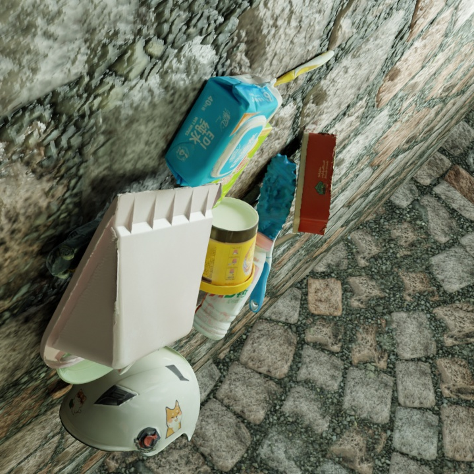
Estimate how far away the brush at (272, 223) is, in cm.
109.4
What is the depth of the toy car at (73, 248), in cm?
66.4
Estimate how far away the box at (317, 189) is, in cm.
105.3
